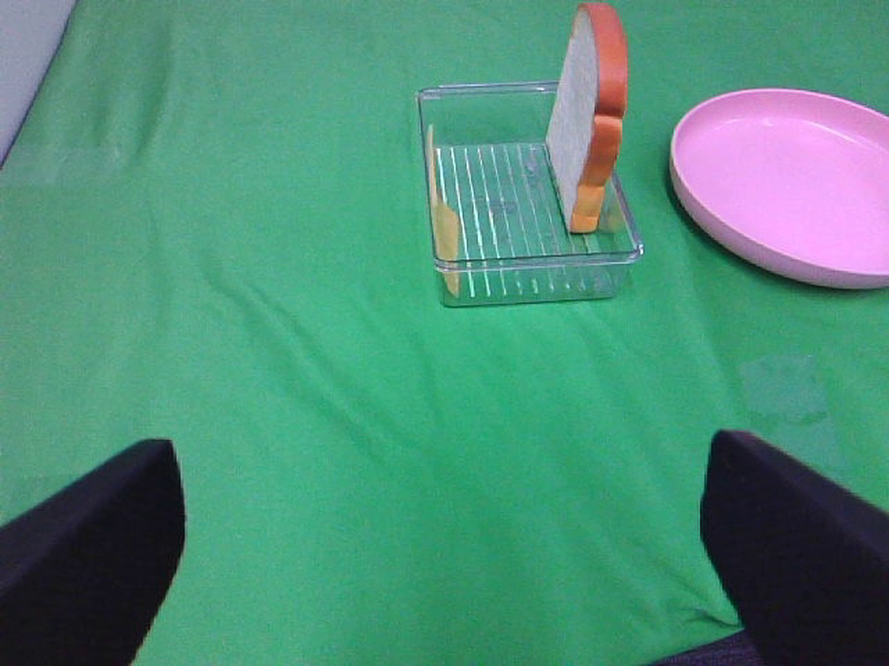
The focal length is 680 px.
the depth at the round pink plate at (785, 249)? I need it in inches. Leave out the unit.
=> 19.3
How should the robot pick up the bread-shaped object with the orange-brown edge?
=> Grip it gently across its thin sides near the top and lift it straight up out of the clear container.
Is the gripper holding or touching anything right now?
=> No, the gripper's dark fingers are apart with nothing between them.
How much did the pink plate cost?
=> Can't tell from the photo.
